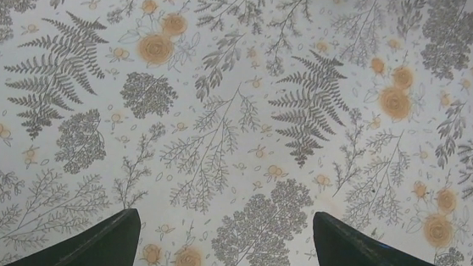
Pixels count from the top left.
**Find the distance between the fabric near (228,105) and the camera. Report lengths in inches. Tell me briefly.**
Approximately 15.6 in.

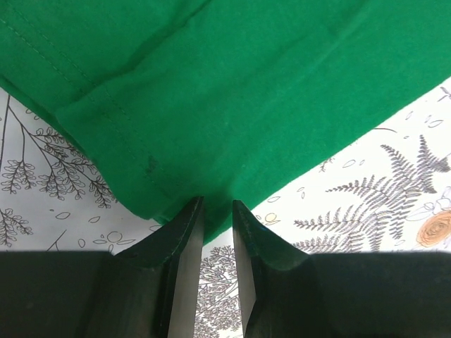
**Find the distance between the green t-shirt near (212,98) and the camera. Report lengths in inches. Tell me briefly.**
Approximately 4.9 in.

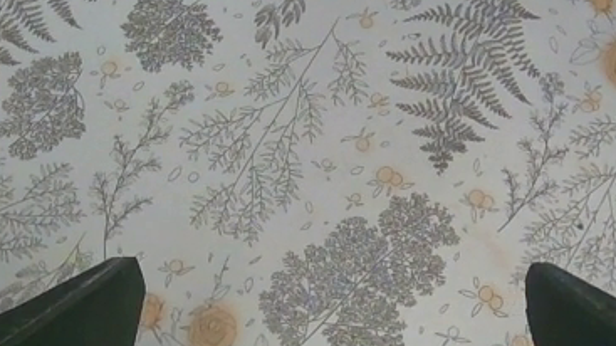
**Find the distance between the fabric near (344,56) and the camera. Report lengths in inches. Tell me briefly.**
Approximately 17.2 in.

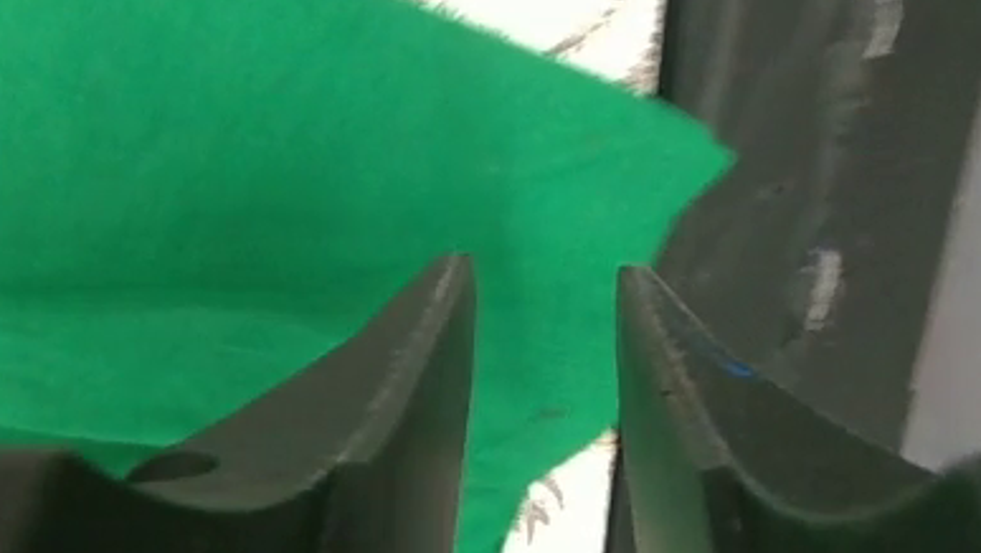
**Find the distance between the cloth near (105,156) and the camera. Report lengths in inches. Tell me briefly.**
Approximately 7.4 in.

